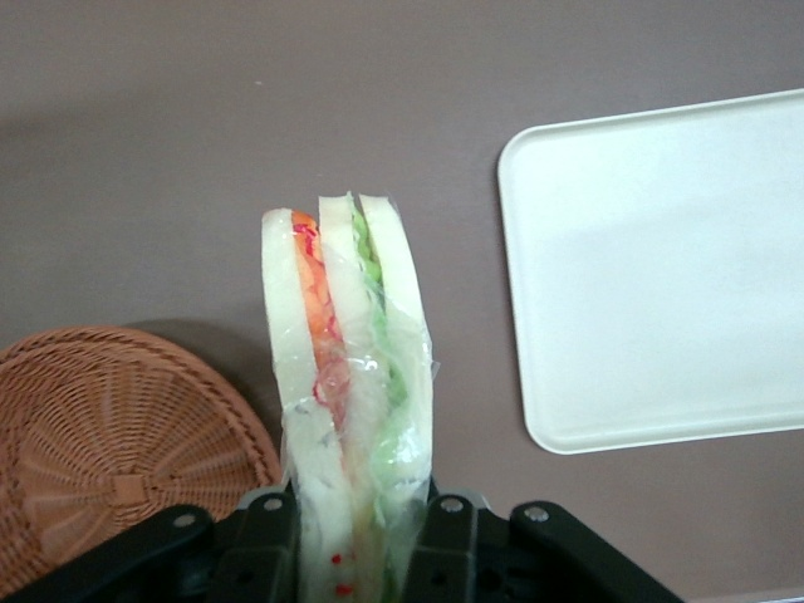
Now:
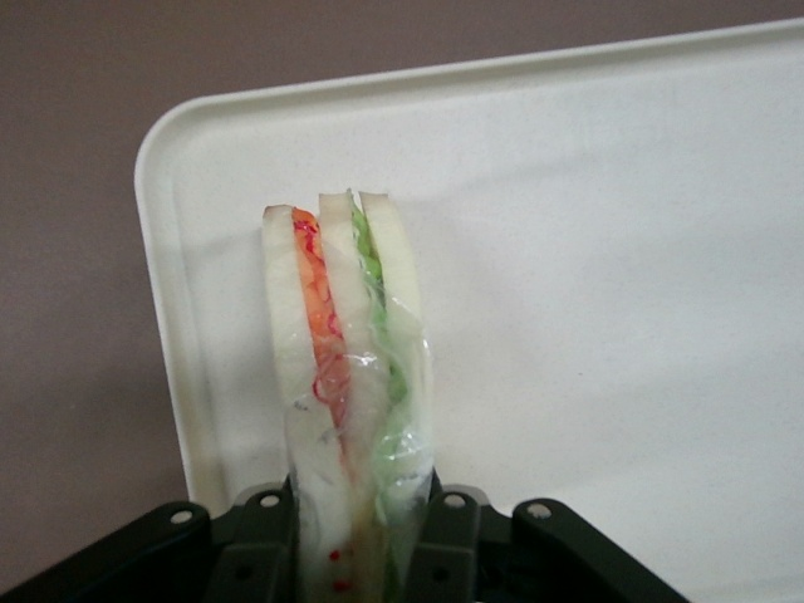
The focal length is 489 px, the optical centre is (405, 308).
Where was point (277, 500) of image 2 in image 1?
on the gripper
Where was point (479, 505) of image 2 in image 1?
on the gripper
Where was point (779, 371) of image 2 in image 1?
out of view
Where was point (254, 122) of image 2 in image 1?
[557, 136]
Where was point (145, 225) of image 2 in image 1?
[504, 190]
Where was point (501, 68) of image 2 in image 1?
[696, 107]
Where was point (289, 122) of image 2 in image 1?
[576, 136]
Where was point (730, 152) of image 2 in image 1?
out of view
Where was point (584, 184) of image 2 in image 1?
[737, 170]
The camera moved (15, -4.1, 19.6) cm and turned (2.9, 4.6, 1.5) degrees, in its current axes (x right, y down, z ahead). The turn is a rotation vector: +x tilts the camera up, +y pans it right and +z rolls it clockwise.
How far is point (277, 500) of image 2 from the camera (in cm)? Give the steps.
Match in image 1: it moves with the camera, so can't triangulate
Estimated depth ≈ 12.1 cm
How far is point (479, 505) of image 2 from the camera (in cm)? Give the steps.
Match in image 1: it moves with the camera, so can't triangulate
Estimated depth ≈ 11.5 cm
